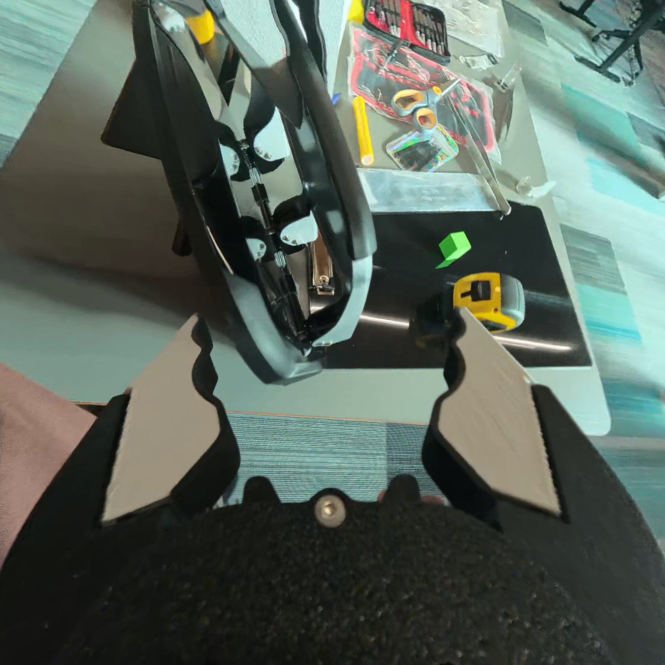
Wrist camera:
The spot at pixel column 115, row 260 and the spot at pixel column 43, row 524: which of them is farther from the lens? The spot at pixel column 115, row 260.
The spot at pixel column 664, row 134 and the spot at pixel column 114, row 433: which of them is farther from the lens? The spot at pixel column 664, row 134.
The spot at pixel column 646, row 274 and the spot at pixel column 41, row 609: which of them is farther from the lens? The spot at pixel column 646, row 274.
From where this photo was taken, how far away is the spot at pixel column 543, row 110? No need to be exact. 235cm.
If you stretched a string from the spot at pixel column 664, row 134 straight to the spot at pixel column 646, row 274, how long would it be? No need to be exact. 231cm.
